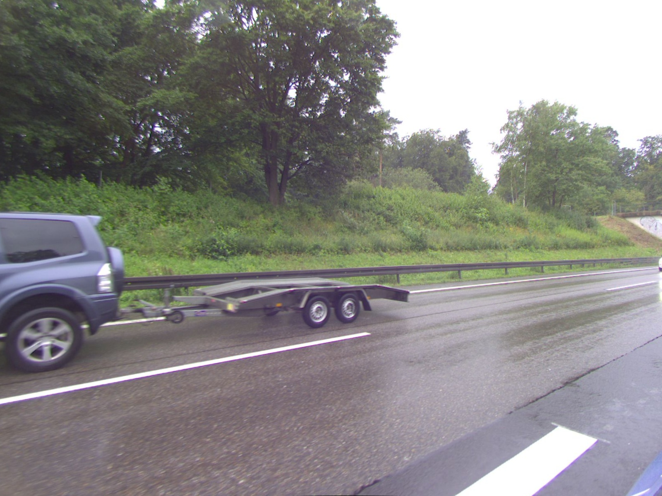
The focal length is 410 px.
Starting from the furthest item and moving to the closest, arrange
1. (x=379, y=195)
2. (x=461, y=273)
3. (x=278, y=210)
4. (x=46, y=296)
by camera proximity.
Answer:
(x=379, y=195), (x=278, y=210), (x=461, y=273), (x=46, y=296)

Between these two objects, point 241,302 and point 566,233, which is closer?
point 241,302

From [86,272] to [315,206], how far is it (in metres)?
17.2

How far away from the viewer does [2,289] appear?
481cm

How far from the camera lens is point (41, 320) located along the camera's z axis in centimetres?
499

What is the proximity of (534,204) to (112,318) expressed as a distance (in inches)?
1686

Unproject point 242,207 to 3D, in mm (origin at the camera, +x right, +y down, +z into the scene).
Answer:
(-3819, -1702, 17951)

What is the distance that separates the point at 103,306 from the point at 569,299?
11.1 metres

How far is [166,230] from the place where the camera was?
13667 mm

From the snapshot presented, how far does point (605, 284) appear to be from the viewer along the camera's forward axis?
49.9ft

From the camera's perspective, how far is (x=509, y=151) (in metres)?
39.2

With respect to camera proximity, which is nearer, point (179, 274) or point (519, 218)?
point (179, 274)

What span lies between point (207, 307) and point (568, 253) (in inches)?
1164

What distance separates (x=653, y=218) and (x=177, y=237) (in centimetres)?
5856

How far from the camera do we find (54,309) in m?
5.22

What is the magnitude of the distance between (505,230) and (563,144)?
54.8ft

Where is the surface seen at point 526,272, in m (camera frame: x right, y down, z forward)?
(10.11, 1.22, 20.81)

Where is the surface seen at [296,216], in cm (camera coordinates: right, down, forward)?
(-176, -157, 2104)

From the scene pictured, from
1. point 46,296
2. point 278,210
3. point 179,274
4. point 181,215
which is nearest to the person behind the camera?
point 46,296

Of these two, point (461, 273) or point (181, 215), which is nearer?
point (181, 215)

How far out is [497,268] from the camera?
21198 mm

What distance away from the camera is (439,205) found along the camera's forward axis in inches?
1116

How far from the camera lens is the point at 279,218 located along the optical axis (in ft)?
63.1
